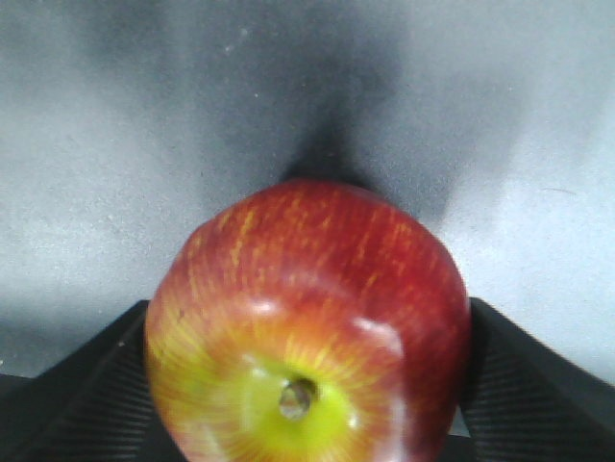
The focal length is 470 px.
the surface at (539, 335) or the surface at (361, 202) farther away: surface at (539, 335)
real distance the surface at (312, 325) to the surface at (104, 342) (cm): 4.3
the surface at (312, 325) observed depth (cm): 7.9
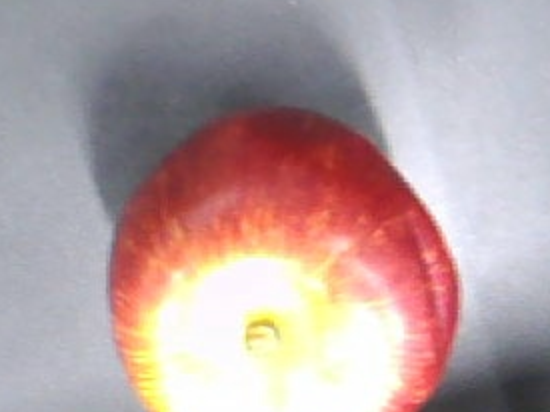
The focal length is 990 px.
the surface at (165, 355) or the surface at (435, 65) farther away: surface at (435, 65)
real distance the surface at (433, 329) to the surface at (447, 411) (cm): 9.3
the surface at (447, 411) observed depth (cm): 27.5
